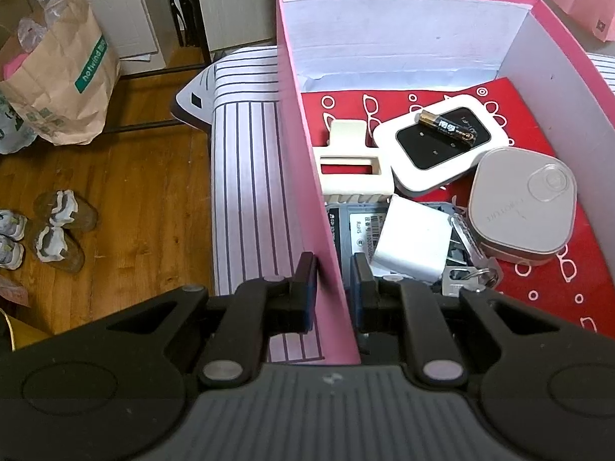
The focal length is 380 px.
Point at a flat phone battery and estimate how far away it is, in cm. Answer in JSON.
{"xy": [356, 228], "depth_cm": 22.9}
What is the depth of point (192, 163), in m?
1.037
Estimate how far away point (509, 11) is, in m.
0.254
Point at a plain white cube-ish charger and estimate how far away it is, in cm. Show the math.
Pixel: (411, 241)
Edges: (381, 230), (448, 252)
Apparent size = sqrt((448 - 381)^2 + (252 - 230)^2) = 71 px
True size: about 4.1 cm
Distance from the camera = focal length * true size / apparent size = 380 * 4.1 / 71 = 21.9 cm
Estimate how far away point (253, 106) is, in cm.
29.8
